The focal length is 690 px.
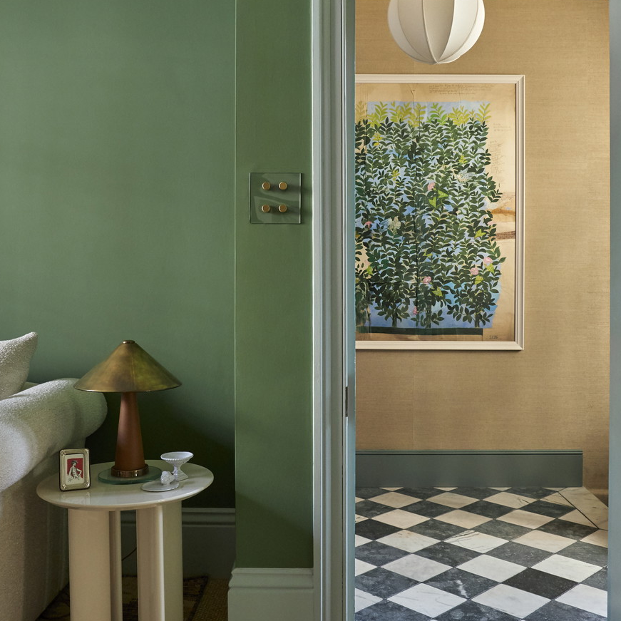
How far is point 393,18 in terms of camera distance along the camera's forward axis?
3.09 m

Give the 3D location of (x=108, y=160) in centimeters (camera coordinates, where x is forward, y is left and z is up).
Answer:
(269, 79, 59)

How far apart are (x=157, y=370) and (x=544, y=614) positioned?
157cm

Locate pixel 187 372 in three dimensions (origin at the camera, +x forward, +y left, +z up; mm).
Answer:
(2717, 481, -243)

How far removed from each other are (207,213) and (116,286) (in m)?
0.46

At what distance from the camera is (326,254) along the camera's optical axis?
206 cm

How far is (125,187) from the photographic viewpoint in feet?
8.83

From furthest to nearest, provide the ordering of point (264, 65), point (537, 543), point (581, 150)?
point (581, 150), point (537, 543), point (264, 65)

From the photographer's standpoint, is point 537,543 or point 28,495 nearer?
point 28,495

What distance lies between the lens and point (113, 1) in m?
2.67

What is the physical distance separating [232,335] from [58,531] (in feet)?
3.05

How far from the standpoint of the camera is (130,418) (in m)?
2.14

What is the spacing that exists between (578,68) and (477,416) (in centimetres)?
198

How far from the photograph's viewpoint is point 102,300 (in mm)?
2712

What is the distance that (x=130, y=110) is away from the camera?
106 inches

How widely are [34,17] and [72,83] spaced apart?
296 mm

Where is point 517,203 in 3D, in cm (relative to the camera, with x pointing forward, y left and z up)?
(381, -114, 59)

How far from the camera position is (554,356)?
12.6 feet

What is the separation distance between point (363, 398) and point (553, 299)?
1.18 meters

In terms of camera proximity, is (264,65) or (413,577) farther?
(413,577)

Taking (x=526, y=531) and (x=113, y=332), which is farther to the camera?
(x=526, y=531)

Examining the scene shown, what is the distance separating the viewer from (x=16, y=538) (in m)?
2.03

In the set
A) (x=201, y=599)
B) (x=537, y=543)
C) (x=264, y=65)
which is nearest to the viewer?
(x=264, y=65)
